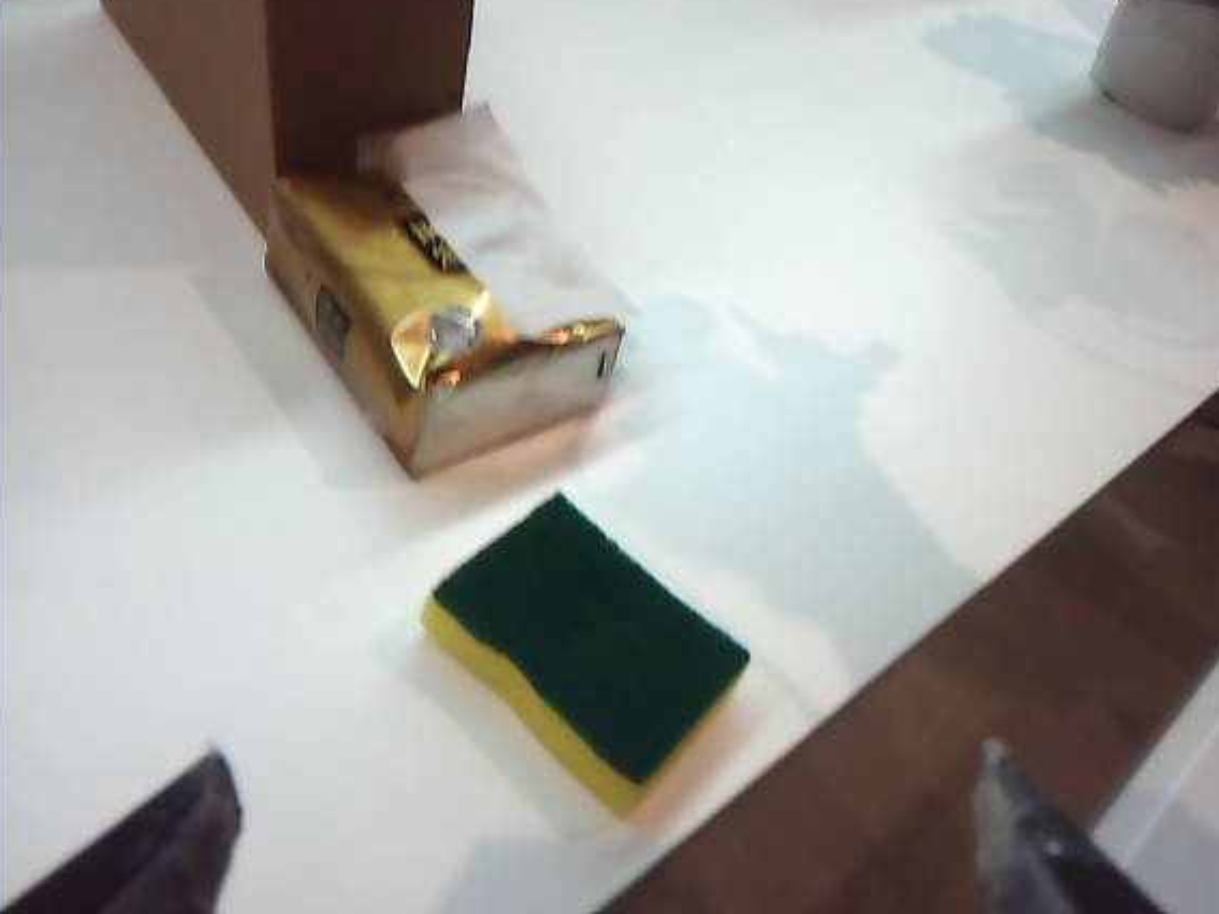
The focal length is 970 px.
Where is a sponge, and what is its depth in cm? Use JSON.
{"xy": [588, 646], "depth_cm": 35.1}
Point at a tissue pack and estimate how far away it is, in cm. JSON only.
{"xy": [433, 312], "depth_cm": 39.2}
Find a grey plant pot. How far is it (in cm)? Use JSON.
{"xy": [1185, 44], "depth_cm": 83.8}
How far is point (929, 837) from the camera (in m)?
1.222
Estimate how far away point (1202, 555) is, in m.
1.724
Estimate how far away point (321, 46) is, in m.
0.397
